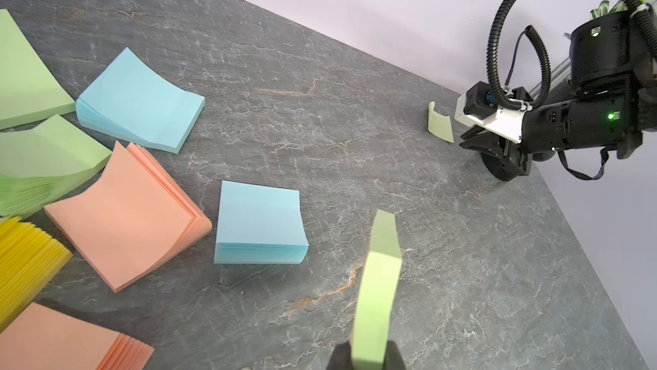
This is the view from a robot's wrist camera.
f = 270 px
Input: A tray lid slides in from the camera's right side. Which is hidden first: the pale blue page at (259, 212) or the green page at (383, 264)?
Output: the green page
Input: To slide the green page at (383, 264) horizontally in the image until it touches the pale blue page at (259, 212), which way does the green page at (383, 264) move, left or right?
Output: left
